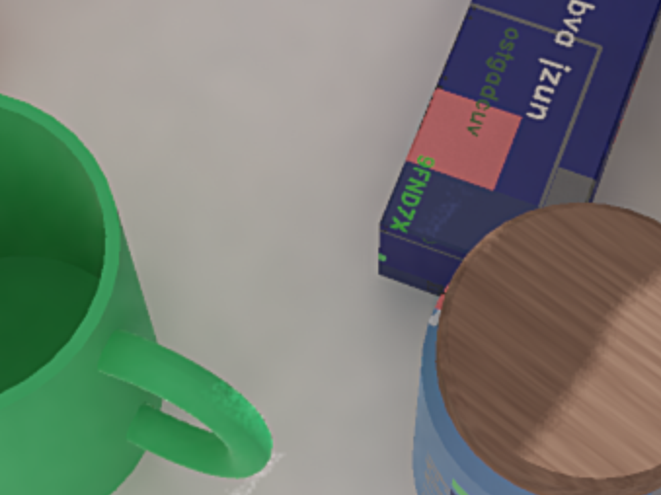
The jar at [572, 396] has a depth from the camera of 369 mm.
Point [277, 14] has a depth from the camera of 513 mm.
Looking at point [622, 367] and point [192, 84], the camera sits closer to point [622, 367].
A string stretched from point [574, 262] to point [375, 486] would measure 108 mm.
Comparing how far point [375, 486] and point [511, 347] are from the camera, the nearer is point [511, 347].
